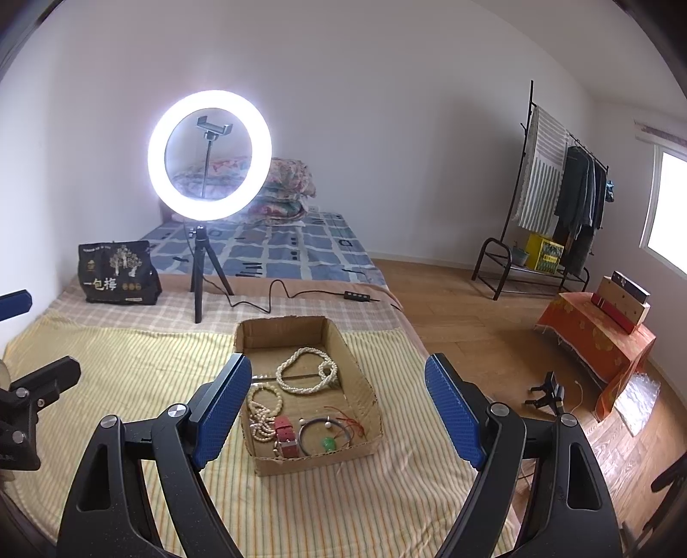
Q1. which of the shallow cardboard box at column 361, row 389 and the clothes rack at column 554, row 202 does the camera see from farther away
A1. the clothes rack

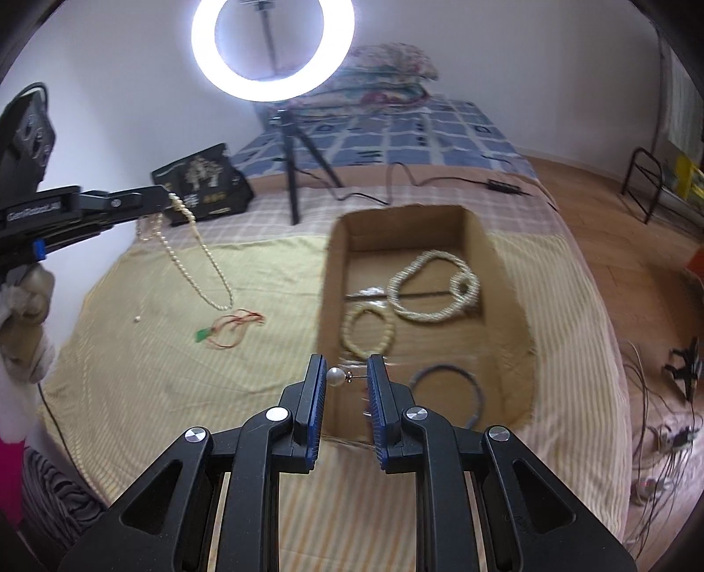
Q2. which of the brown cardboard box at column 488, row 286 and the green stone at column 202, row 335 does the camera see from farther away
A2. the green stone

